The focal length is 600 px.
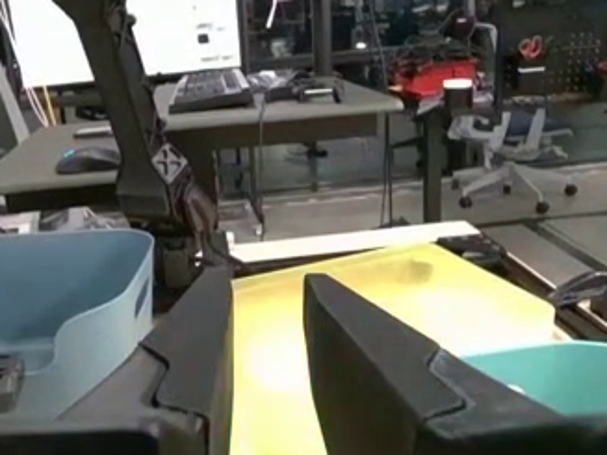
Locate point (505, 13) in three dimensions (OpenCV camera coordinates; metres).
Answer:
(0.695, -0.743, 2.139)

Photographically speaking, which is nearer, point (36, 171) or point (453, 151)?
point (36, 171)

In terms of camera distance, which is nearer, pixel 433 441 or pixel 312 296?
pixel 433 441

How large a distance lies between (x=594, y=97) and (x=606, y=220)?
48.84 inches

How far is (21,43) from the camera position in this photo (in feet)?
9.15

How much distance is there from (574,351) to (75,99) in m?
3.11

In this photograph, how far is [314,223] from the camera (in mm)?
3327

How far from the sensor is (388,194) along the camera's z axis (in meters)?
3.48

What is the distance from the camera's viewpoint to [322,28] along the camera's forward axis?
1.40 metres

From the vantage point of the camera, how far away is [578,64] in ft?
7.37

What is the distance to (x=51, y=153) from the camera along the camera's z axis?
3.894 ft

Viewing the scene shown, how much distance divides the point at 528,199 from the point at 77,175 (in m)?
3.04

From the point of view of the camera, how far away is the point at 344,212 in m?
3.47

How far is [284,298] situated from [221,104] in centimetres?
61.6

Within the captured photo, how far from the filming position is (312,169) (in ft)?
12.36

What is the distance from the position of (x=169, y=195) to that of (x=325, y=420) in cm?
53.6

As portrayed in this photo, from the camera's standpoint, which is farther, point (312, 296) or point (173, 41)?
point (173, 41)

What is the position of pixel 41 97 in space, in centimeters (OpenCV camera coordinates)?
(-134.9, -66.9, 292.4)

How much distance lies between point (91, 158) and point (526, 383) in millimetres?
878

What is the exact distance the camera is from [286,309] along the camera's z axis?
2.038ft

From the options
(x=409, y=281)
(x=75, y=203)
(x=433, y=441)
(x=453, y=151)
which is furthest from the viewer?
(x=453, y=151)

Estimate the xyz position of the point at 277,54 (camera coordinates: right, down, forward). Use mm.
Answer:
(-153, -1001, 3440)

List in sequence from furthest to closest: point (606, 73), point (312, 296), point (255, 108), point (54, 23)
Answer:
point (54, 23)
point (606, 73)
point (255, 108)
point (312, 296)
